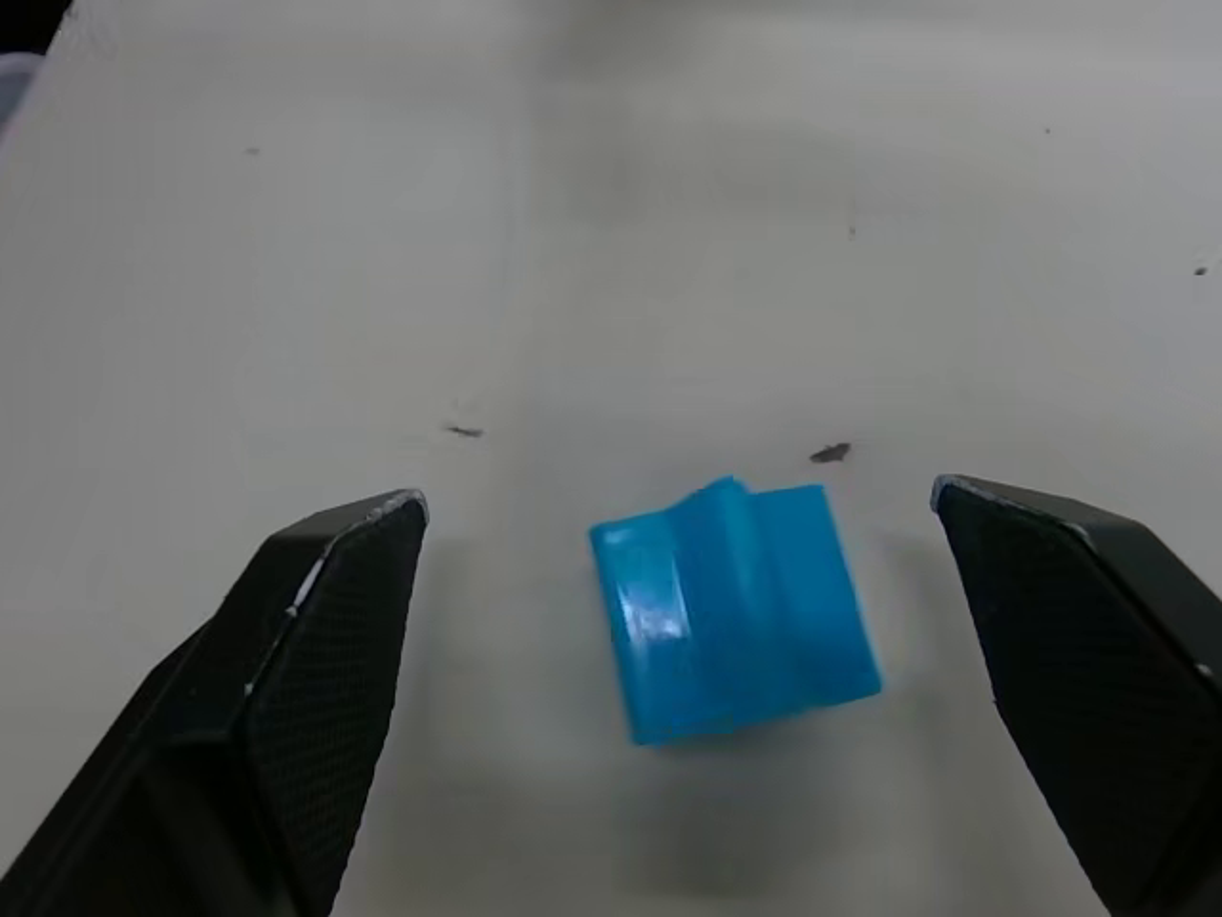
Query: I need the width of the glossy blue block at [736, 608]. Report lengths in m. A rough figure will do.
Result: 0.03 m.
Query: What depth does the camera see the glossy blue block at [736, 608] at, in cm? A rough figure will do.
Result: 9 cm.
